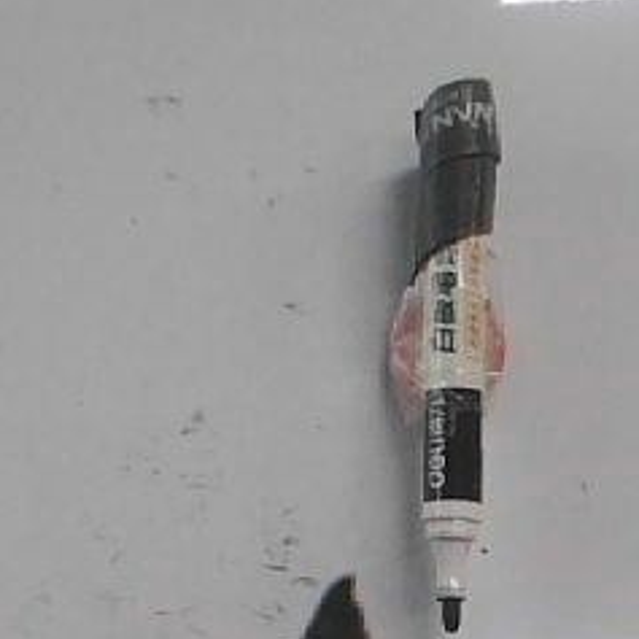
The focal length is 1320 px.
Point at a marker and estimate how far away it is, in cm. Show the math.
Location: (457, 357)
Opposite edges: (455, 82), (455, 629)
Apparent size = 629 − 82 = 547 px
True size ≈ 13.5 cm
Depth = focal length × true size ÷ apparent size = 1320 × 13.5 ÷ 547 = 32.6 cm
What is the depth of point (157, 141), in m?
0.361
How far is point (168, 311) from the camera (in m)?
0.350
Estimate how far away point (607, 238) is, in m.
0.351
